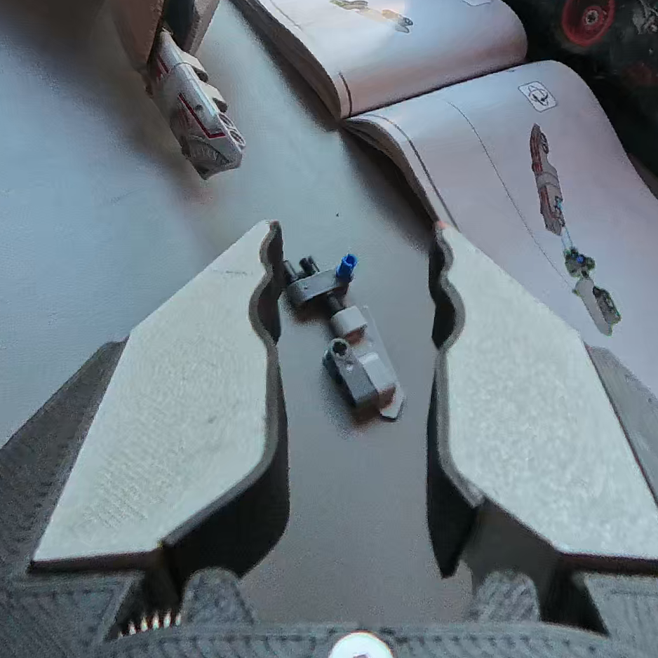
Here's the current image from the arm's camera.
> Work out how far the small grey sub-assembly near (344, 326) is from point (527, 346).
98 millimetres
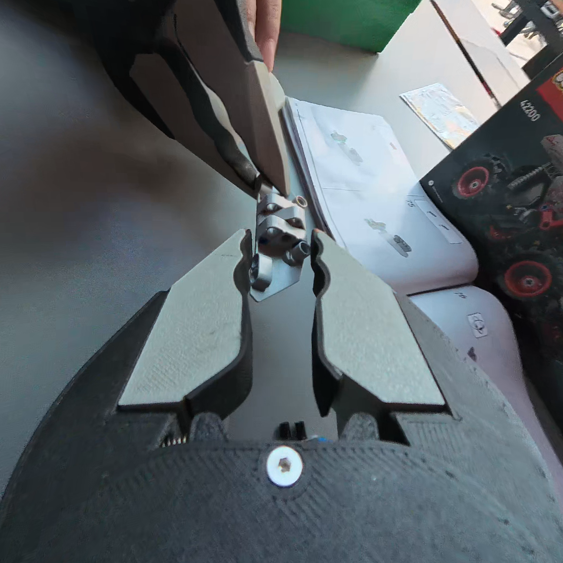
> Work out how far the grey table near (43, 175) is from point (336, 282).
177 millimetres
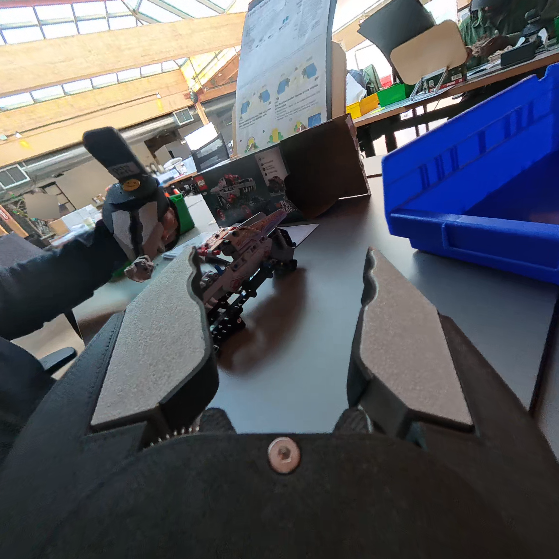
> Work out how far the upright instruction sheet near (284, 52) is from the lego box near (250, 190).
327 millimetres
